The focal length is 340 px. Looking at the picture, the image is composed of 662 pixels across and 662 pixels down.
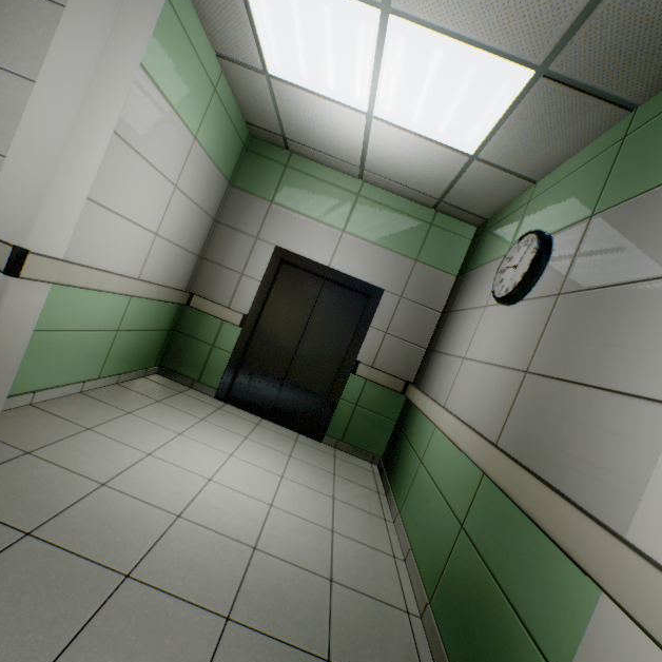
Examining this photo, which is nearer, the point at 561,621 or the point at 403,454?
the point at 561,621

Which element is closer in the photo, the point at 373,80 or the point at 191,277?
the point at 373,80

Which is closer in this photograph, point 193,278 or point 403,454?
point 403,454

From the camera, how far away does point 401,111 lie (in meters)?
2.80

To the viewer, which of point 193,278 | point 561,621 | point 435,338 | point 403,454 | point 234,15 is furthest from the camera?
point 193,278

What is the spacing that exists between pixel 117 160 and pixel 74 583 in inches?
102

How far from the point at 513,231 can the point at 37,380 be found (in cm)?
412

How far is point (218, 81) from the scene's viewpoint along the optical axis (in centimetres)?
326

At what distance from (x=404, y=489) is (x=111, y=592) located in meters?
2.37

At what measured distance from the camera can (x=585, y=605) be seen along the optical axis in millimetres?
1138

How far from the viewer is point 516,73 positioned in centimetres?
207

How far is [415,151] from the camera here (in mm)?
3249

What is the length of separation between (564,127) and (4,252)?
12.0 ft

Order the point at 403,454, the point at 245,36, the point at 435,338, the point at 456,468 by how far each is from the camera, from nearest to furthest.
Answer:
the point at 456,468
the point at 245,36
the point at 403,454
the point at 435,338

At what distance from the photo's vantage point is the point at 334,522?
105 inches

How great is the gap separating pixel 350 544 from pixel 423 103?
3.38m

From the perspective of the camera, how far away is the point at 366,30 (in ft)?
7.22

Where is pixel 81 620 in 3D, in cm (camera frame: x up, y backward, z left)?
(-112, -131, 96)

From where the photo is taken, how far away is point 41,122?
2.04 metres

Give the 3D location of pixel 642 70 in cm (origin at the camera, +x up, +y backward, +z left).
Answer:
(137, -177, -164)

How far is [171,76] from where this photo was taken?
2.67m

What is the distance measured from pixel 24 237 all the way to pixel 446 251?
159 inches

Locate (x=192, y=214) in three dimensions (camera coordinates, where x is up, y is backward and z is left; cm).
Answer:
(128, -373, 153)
